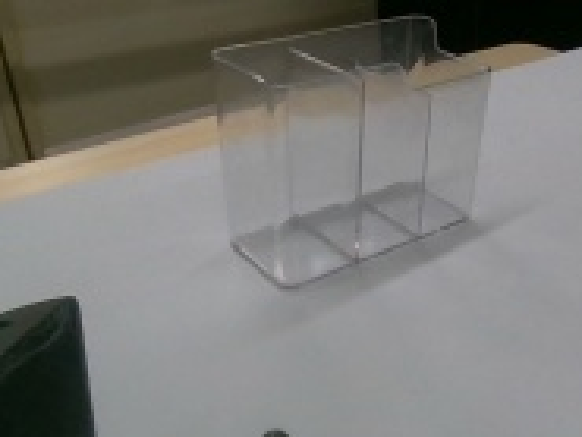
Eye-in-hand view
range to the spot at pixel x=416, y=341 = 29.1 cm
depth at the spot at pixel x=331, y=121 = 29.6 cm
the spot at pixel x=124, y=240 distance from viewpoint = 37.1 cm
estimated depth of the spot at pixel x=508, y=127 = 49.6 cm
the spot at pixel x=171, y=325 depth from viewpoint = 30.6 cm
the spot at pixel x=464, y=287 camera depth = 32.4 cm
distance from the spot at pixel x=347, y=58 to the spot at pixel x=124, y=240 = 15.2 cm
